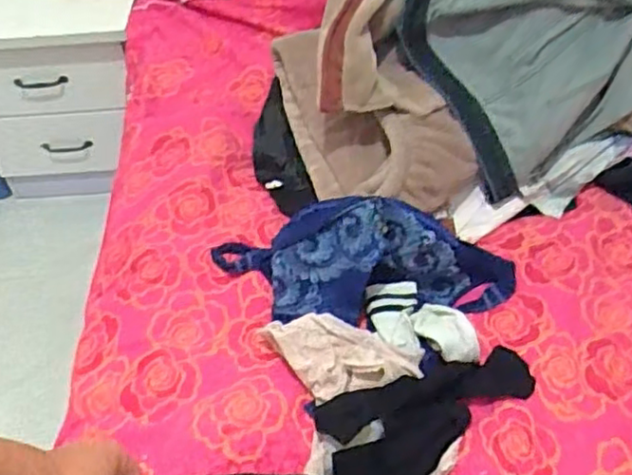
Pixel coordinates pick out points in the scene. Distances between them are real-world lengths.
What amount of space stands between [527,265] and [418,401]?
28.0 cm

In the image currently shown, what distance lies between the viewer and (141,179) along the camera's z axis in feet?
3.62

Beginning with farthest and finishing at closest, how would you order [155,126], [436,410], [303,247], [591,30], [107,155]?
1. [107,155]
2. [155,126]
3. [591,30]
4. [303,247]
5. [436,410]

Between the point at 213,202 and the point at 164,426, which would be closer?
the point at 164,426

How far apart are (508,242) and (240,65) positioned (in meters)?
0.60

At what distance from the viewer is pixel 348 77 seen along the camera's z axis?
0.91 meters

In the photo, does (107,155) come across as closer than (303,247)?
No

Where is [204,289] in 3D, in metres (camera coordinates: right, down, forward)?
(-0.150, 0.070, 0.904)

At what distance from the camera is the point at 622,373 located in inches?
31.29

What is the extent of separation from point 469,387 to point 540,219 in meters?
0.34

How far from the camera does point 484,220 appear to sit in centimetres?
96.9

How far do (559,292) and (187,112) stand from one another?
2.188 ft

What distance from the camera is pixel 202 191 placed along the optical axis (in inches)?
40.01

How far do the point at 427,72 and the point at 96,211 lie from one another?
1055 mm

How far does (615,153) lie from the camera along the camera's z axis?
39.94 inches

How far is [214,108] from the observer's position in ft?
3.74

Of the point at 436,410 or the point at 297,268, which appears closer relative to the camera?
the point at 436,410

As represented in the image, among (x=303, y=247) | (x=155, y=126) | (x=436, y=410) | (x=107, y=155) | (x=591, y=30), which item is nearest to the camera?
(x=436, y=410)

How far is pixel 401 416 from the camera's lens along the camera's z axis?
74.1 centimetres

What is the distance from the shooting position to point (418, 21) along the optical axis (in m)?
0.95

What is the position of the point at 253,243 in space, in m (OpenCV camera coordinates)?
(-0.087, 0.009, 0.935)

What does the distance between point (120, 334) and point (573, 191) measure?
686 mm

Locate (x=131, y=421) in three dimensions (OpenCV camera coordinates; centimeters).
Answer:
(-21.3, 21.2, 77.5)
